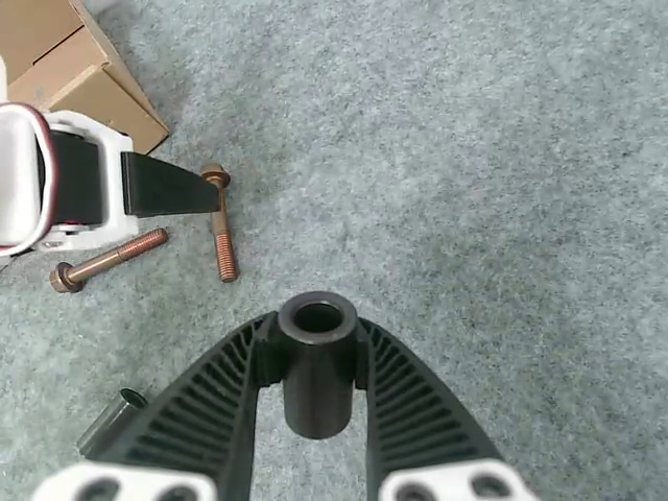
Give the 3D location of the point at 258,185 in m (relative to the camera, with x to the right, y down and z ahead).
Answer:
(-0.053, -0.041, 0.292)

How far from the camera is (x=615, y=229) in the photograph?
220mm

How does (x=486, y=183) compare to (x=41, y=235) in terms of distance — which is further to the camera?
(x=486, y=183)

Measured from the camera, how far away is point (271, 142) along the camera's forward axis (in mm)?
302

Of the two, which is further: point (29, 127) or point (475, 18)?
point (475, 18)

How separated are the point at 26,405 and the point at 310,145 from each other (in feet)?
0.751

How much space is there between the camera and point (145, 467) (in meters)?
0.078

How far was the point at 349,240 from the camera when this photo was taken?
0.846ft

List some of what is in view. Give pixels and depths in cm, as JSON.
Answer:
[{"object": "sleeve", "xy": [315, 391], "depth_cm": 12.2}]

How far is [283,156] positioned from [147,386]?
0.509ft

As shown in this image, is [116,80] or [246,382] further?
[116,80]

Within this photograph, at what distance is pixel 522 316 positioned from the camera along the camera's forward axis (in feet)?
0.711

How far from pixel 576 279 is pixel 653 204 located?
0.051 m

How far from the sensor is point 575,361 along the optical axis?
0.203m

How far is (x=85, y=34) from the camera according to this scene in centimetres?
40.8

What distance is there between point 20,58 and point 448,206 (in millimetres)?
396

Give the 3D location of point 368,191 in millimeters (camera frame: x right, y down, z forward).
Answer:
(14, -34, 266)

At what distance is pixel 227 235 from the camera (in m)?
0.275
